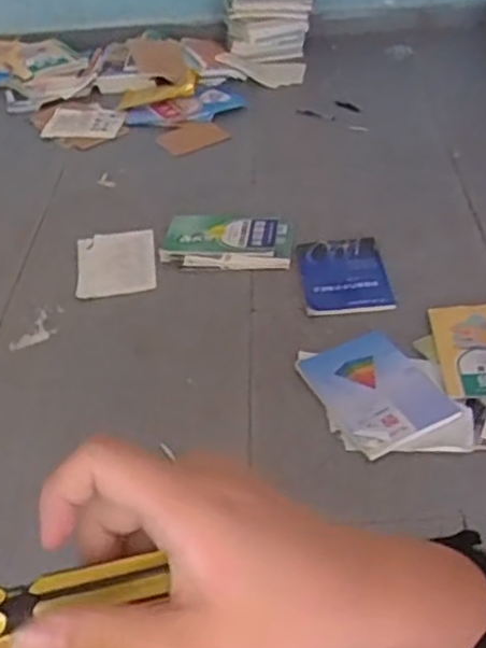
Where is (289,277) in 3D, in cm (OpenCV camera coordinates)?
(10.5, -10.4, 165.2)

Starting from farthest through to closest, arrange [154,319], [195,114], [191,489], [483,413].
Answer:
[195,114]
[154,319]
[483,413]
[191,489]

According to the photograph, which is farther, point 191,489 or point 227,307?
point 227,307

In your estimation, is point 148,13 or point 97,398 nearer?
point 97,398

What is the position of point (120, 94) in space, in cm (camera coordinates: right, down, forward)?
(-38.0, -71.7, 235.9)

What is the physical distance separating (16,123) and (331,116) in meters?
0.953

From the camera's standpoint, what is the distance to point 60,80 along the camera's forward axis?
2400mm

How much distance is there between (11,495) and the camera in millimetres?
1499

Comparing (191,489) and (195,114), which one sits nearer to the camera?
(191,489)

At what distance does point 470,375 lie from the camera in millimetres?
1360

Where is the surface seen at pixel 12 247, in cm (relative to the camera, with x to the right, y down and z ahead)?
(-52.1, -17.3, 171.1)

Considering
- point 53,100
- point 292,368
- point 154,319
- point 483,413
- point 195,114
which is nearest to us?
point 483,413

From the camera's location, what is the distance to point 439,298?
4.993 feet

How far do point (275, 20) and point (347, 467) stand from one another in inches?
60.05

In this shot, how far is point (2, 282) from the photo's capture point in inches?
65.06

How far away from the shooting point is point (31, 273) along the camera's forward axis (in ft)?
5.566

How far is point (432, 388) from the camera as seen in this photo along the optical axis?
135.4cm

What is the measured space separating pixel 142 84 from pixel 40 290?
0.964 meters

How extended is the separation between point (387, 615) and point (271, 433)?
1056mm

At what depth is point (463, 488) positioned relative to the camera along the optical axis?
47.13 inches

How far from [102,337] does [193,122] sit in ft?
2.777

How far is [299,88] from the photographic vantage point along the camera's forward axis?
7.404ft

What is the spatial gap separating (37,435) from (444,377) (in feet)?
2.697
